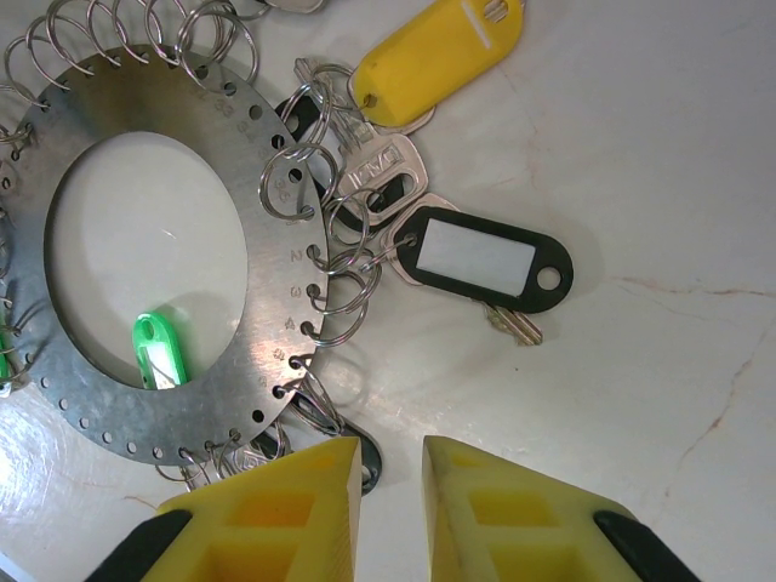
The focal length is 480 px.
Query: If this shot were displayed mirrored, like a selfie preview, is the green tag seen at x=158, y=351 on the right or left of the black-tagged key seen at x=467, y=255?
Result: right
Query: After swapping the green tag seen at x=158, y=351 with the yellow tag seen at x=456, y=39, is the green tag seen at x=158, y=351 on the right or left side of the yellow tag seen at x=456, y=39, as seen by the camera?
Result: right
